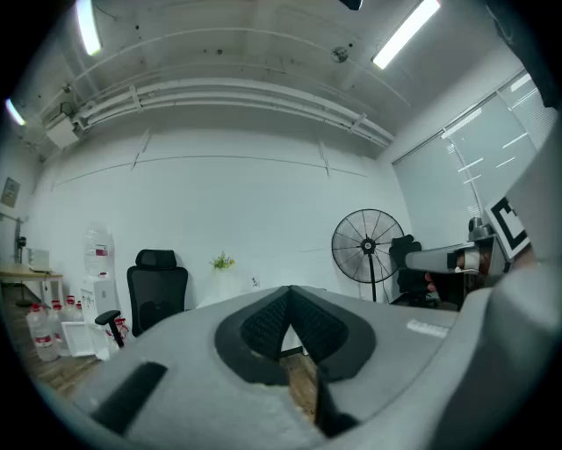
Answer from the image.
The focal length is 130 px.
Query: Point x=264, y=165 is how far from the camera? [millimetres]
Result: 1439 mm.
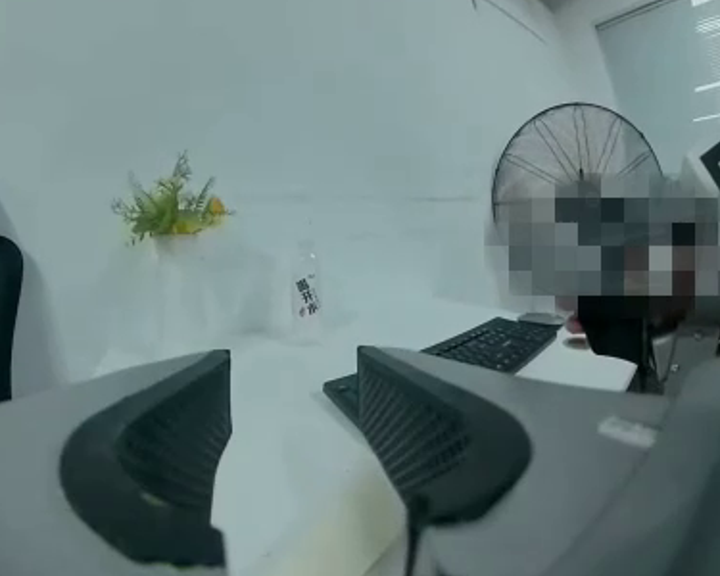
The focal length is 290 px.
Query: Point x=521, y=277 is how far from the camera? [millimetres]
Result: 1311 mm.
